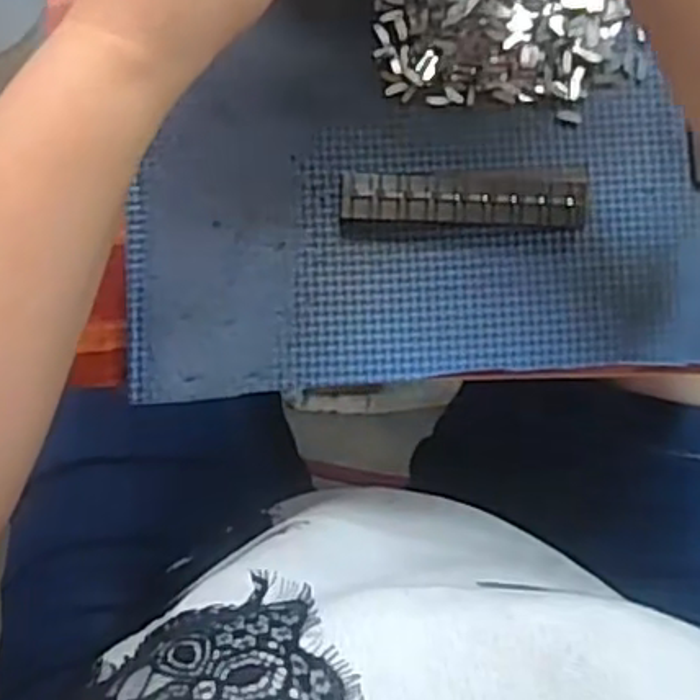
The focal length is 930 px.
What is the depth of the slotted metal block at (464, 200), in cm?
38.4
